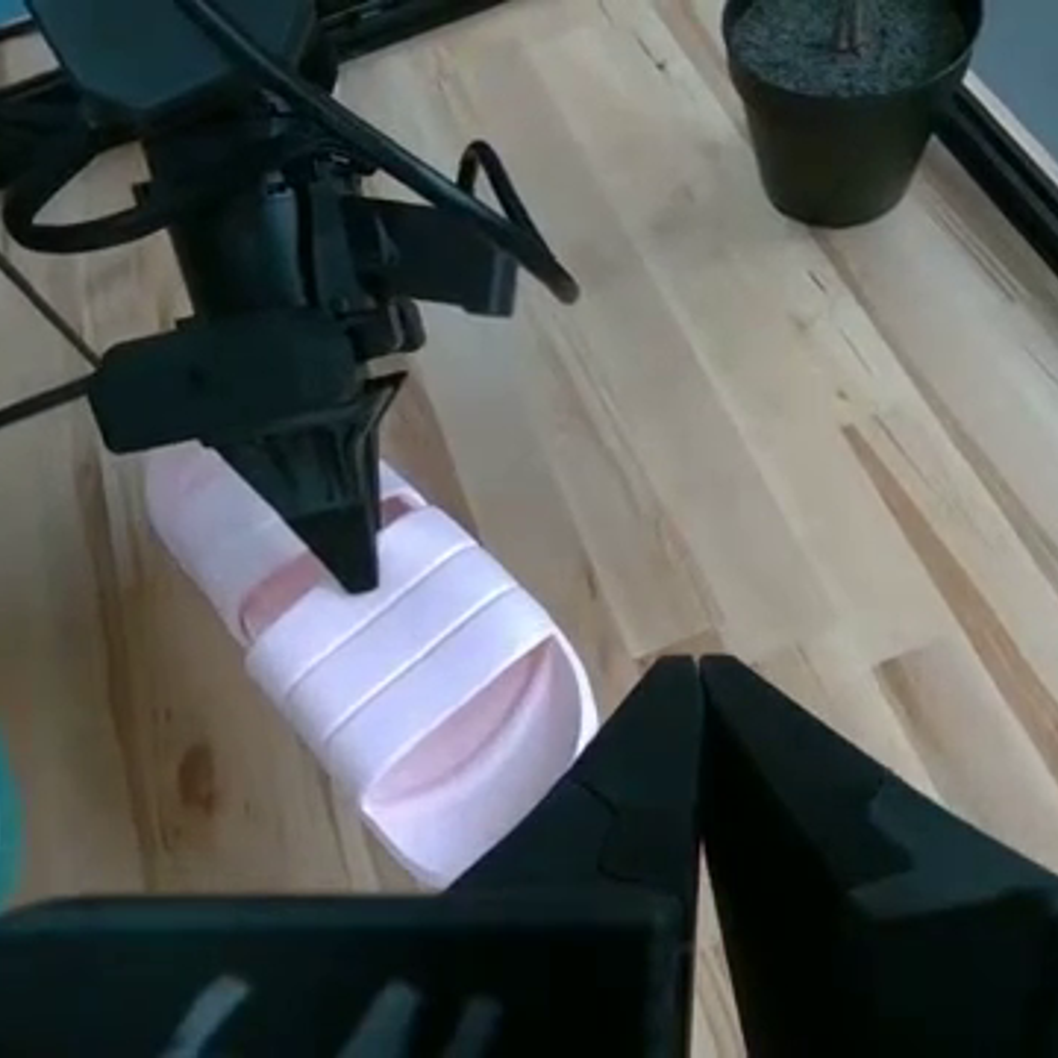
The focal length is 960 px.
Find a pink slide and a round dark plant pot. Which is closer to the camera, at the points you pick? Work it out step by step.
Pink slide: at (424, 677), depth ~ 33.9 cm
Round dark plant pot: at (841, 142), depth ~ 46.8 cm
Depths: 33.9 < 46.8
Closer: pink slide
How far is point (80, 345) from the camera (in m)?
0.56
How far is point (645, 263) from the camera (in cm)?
53.9
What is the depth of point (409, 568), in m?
0.35
